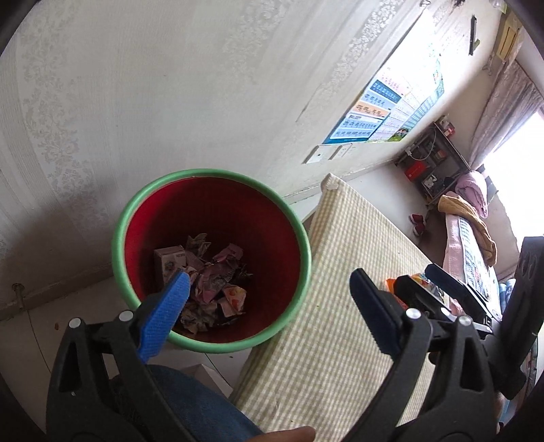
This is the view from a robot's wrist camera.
Looking through the camera, the small carton at [169, 260] is about 13.1 inches away.
The table at [340, 306] lies at roughly 11.4 inches from the camera.
In this photo, of the shelf at [432, 160] and the spot at [193, 239], the more distant one is the shelf at [432, 160].
The spot at [241, 74] sits 10.5 inches from the camera.
Measured from the camera, the spot at [240, 286] is 15.7 inches away.
The estimated depth of the spot at [107, 118] from the camera is 7.5 inches.
The distance separating the shelf at [432, 160] and the table at [340, 306] is roughly 101.3 inches.
